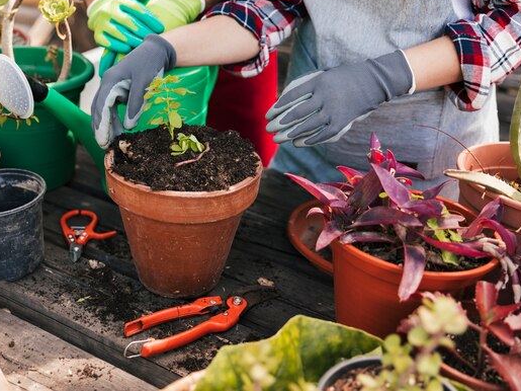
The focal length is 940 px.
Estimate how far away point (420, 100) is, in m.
1.407
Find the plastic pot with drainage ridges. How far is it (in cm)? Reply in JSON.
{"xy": [0, 221], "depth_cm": 125.2}
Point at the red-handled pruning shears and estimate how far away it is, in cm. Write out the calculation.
Location: (198, 330)
Opposite edges: (125, 348), (273, 290)
Span in pixels = √((273 - 125)² + (348 - 290)²) = 159 px
Real span ≈ 20.0 cm
Depth = focal length · real span / span in pixels = 940 · 20.0 / 159 = 118.2 cm
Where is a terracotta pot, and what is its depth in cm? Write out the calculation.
Location: (382, 284)
Opposite edges: (334, 300), (494, 259)
Span in pixels = √((494 - 334)² + (300 - 259)²) = 165 px
Real span ≈ 18.9 cm
Depth = focal length · real span / span in pixels = 940 · 18.9 / 165 = 107.7 cm
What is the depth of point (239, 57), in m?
1.423
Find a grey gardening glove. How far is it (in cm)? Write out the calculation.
Location: (337, 99)
Opposite edges: (267, 130), (409, 67)
Span in pixels = √((409 - 267)² + (130 - 67)²) = 155 px
Real span ≈ 21.1 cm
Depth = focal length · real span / span in pixels = 940 · 21.1 / 155 = 128.0 cm
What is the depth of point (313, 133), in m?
1.294
